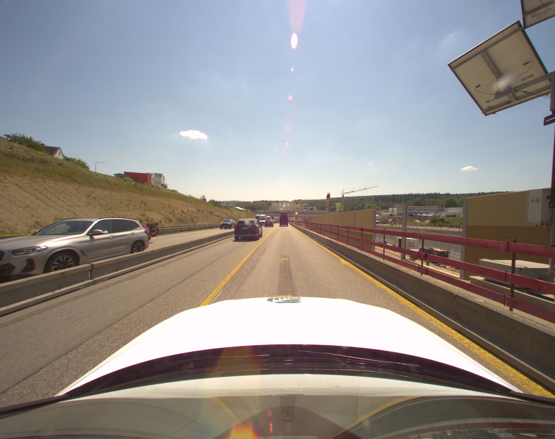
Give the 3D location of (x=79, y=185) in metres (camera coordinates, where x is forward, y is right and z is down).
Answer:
(24.80, -24.05, -3.84)

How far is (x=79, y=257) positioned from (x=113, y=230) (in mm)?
1340

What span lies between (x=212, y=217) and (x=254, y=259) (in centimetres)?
5105

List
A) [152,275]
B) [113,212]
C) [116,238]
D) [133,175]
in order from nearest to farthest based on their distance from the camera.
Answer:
[152,275] → [116,238] → [113,212] → [133,175]

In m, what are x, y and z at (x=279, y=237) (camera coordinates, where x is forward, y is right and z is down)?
(17.68, -0.14, 1.63)

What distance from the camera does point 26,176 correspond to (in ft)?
64.1

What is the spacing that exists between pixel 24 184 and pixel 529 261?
31.4 metres

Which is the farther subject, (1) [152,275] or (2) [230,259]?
(2) [230,259]

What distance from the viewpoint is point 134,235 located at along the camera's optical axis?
826cm

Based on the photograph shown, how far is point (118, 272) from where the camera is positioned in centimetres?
579

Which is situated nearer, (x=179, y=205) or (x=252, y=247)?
(x=252, y=247)

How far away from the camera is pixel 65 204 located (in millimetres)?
19461

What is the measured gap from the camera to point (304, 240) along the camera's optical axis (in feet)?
50.3

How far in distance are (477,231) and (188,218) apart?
136 feet

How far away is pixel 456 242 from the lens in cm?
418

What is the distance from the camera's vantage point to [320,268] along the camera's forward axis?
6.47 m

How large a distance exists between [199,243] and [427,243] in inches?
1844

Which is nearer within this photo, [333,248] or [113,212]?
[333,248]

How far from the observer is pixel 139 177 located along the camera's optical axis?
5844 cm

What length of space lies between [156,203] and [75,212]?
58.3ft

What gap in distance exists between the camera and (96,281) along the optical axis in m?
5.08

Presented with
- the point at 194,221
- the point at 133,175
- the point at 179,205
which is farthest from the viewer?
the point at 133,175

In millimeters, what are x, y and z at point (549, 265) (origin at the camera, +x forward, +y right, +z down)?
(3744, 4833, 834)
